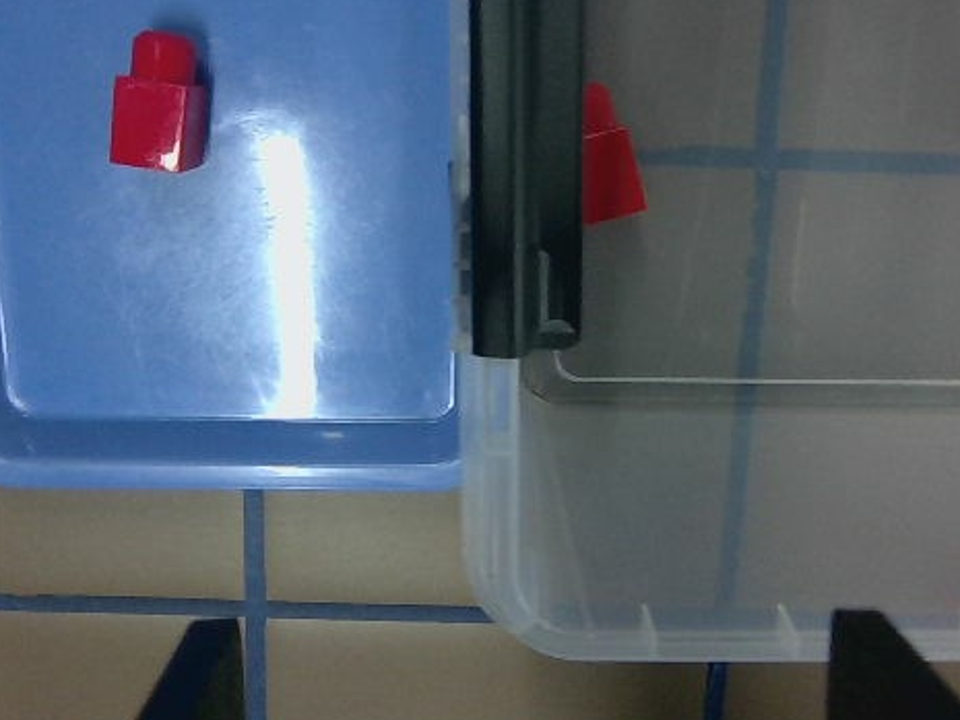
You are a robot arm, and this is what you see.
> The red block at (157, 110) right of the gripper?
Nope
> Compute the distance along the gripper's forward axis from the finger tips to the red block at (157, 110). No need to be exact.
26cm
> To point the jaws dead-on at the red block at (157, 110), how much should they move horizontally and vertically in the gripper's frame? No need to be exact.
14cm left and 11cm up
